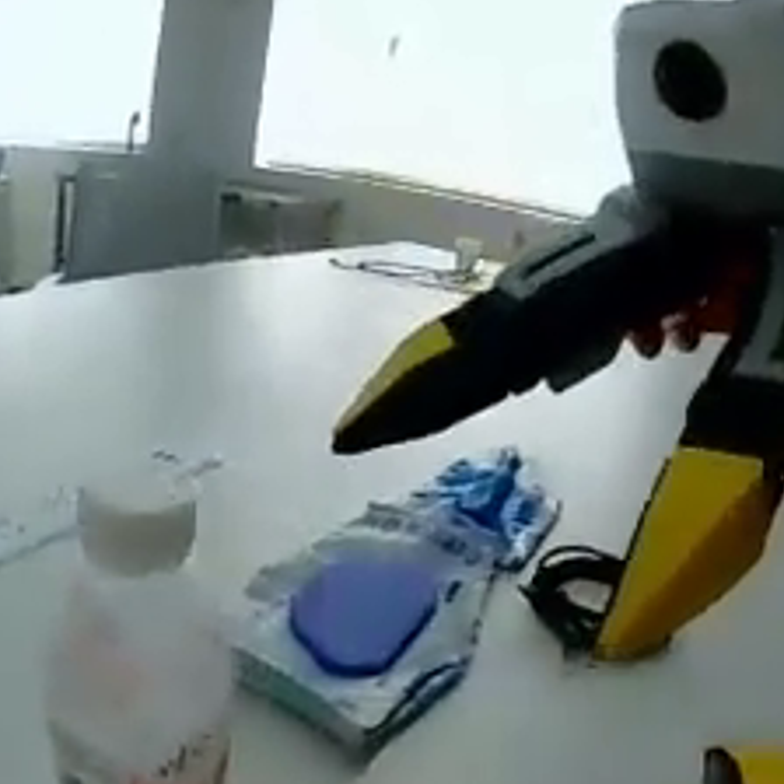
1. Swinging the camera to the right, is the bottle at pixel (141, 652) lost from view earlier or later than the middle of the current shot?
earlier
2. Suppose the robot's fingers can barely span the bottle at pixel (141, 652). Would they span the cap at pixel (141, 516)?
yes
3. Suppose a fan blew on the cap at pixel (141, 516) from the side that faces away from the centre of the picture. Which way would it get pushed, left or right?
right
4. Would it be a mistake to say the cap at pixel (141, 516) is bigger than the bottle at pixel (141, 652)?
yes
